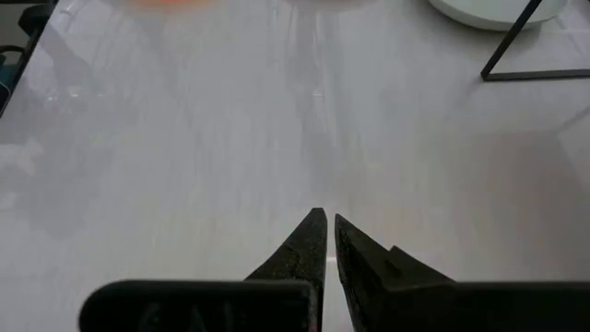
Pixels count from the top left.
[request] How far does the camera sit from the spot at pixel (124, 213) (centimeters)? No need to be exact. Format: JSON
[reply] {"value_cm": 26}
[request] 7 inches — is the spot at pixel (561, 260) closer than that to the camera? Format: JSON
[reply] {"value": false}
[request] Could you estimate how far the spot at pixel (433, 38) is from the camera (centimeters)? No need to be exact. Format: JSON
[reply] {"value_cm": 37}
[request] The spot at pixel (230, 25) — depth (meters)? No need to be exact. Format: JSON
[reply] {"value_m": 0.38}
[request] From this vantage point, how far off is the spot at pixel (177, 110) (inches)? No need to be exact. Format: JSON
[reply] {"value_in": 12}
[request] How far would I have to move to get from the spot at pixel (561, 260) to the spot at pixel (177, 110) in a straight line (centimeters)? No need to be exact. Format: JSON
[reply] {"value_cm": 37}
